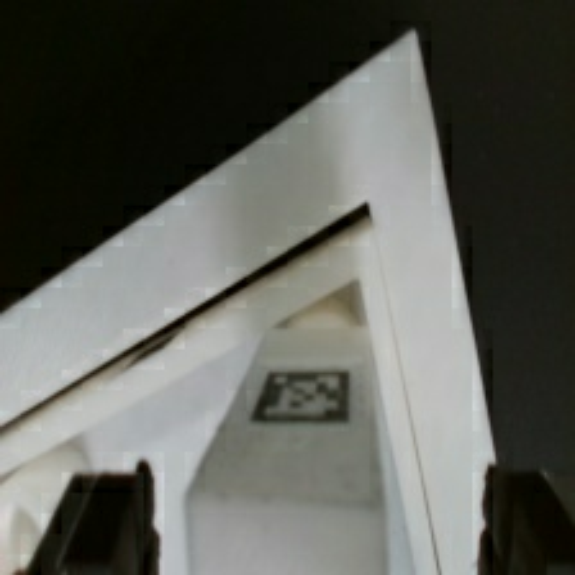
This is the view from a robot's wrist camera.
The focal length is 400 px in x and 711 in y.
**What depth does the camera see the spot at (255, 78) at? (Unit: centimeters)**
Roughly 14.1 cm from the viewpoint.

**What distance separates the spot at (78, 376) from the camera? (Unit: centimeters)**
It's 13.6 cm away.

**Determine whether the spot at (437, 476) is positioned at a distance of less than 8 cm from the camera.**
No.

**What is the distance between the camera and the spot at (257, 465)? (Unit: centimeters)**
Roughly 7.0 cm.

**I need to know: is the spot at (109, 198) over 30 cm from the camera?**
No.

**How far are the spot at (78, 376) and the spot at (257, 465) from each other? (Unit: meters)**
Roughly 0.093 m in a straight line.

